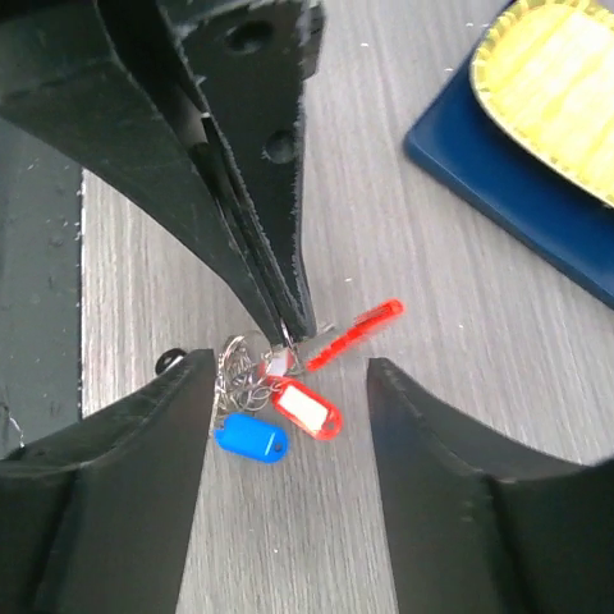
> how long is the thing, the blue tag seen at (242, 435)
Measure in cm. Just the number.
4.2
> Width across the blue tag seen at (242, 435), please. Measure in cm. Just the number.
2.1
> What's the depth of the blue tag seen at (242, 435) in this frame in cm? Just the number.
28.5
